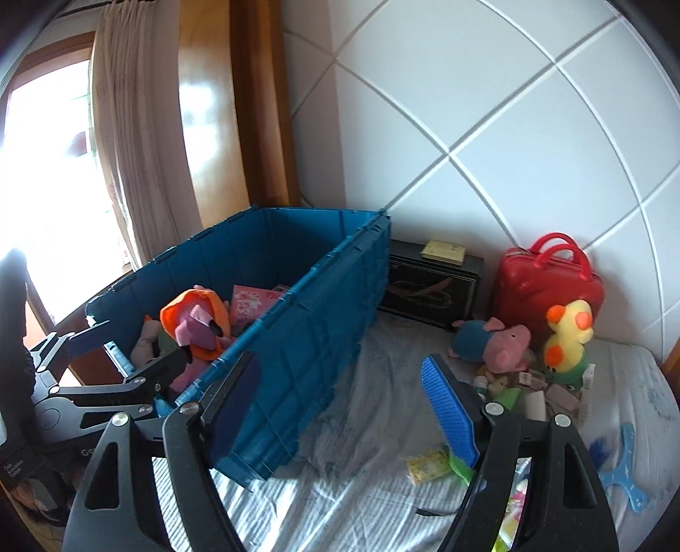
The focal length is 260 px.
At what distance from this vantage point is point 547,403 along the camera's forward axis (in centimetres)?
39.0

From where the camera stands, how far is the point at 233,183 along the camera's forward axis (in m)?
0.694

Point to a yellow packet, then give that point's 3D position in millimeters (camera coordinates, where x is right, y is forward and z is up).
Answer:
(425, 465), at (143, 342, -296)

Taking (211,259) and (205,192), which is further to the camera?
(205,192)

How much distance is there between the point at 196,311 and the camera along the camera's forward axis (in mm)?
339

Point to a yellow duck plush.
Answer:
(568, 340)

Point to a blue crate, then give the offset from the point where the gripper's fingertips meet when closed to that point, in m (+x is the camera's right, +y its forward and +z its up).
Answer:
(323, 310), offset (-0.021, 0.199, 0.007)

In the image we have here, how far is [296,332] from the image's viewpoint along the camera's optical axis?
0.282 meters

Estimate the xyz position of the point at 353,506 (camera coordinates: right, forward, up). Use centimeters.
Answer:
(2.2, 30.5, -34.7)

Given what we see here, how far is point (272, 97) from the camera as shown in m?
0.540

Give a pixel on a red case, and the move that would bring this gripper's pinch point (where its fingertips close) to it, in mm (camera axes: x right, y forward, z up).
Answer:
(548, 285), offset (440, 290, 42)

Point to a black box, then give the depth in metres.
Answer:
(429, 285), 0.601 metres

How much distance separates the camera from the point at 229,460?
0.694 ft

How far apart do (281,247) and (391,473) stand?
0.634 metres

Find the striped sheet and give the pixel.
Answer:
[361,488]

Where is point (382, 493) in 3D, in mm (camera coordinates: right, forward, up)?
(69, 320, -333)

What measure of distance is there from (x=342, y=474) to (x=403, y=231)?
0.606 metres

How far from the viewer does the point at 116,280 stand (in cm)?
105.5

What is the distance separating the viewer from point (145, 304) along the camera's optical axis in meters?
0.429

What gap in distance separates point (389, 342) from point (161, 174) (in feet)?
4.746

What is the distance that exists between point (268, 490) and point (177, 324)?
0.315 m

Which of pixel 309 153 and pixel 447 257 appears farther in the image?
pixel 309 153

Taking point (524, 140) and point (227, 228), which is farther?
point (227, 228)
